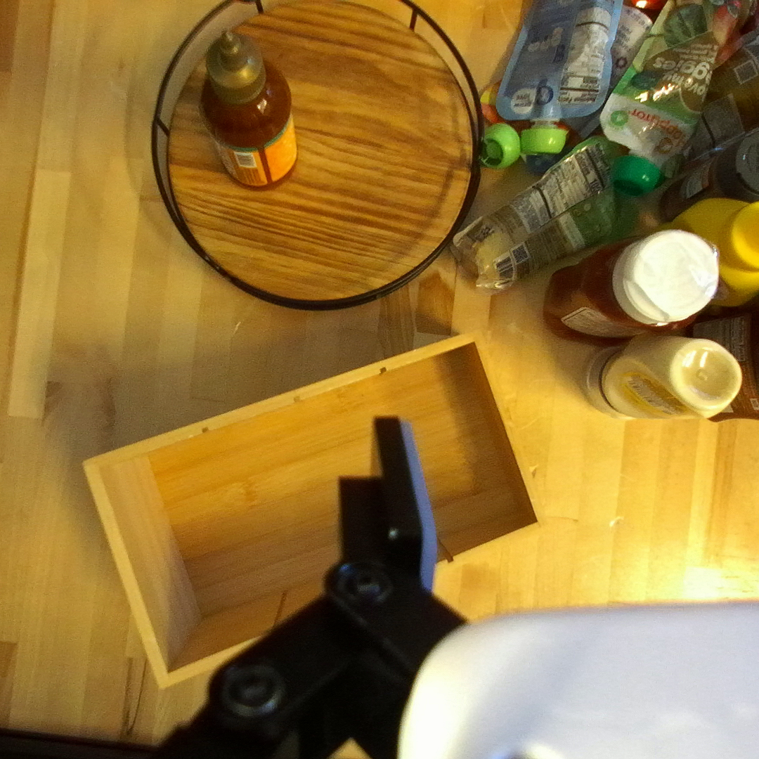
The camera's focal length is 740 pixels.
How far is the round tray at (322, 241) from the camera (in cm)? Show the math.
Physical span: about 24.4 cm
Edges: (152, 154), (476, 154)
Apparent span = 476 - 152 = 324 px
Depth = focal length * physical span / apparent span = 740 * 24.4 / 324 = 55.7 cm
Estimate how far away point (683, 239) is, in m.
0.423
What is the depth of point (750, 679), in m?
0.072
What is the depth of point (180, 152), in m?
0.557
